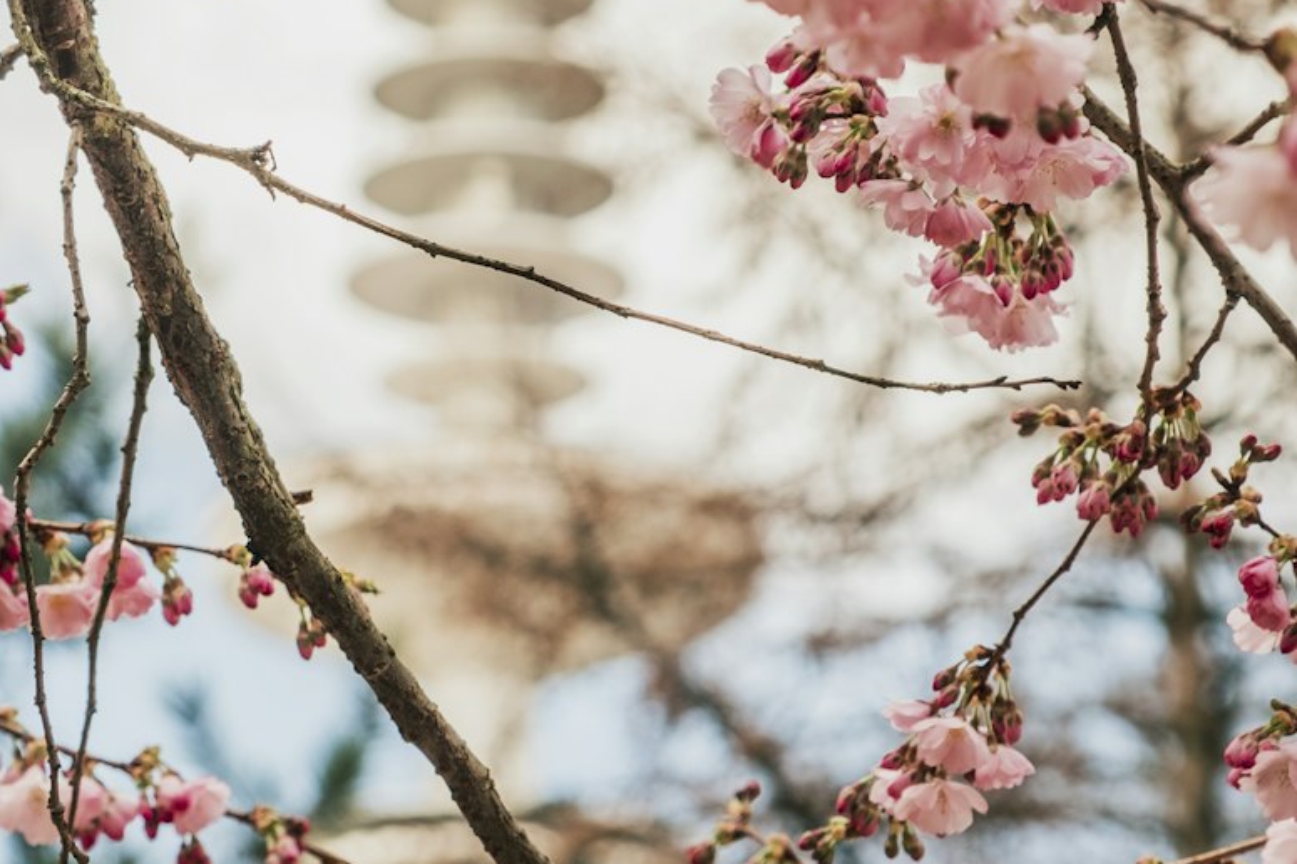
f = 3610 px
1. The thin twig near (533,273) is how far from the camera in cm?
107.5cm or so.
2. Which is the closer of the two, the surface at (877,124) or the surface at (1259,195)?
The surface at (1259,195), by the look of it.
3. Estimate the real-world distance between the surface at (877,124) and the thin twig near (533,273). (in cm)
It's about 16.5cm.
